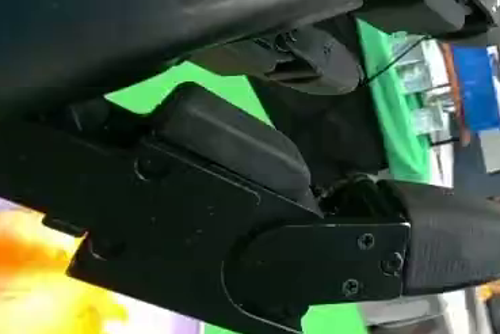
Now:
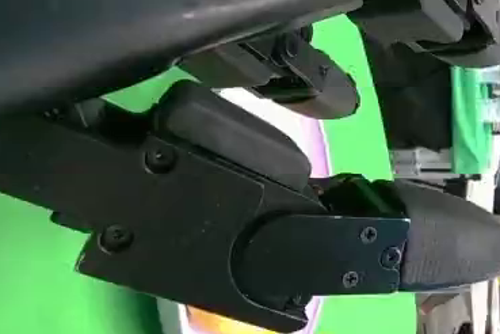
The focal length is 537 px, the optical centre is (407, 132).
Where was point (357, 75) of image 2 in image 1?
[236, 100]
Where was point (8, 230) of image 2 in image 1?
out of view
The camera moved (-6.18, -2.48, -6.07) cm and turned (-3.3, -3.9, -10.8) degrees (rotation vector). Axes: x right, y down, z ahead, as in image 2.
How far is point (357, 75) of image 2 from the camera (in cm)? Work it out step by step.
In image 1: (236, 100)
Lens distortion: small
With the camera's turn undone = (236, 100) rotated by (3.3, 3.9, 10.8) degrees = (286, 42)
Parallax in x = 286 − 357 = -71 px
Pixels from centre = 286 − 407 = -121 px
Depth = (focal length × move right − pixels from centre × move ahead) / parallax = (537 × (-6.18) − (-121) × (-6.07)) / (-71) = (-3318.66 − 734.47) / (-71) = -4053.13 / (-71) = 57.1 cm
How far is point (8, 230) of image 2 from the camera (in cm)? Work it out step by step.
In image 1: out of view, so can't triangulate
Depth ≈ 17.7 cm
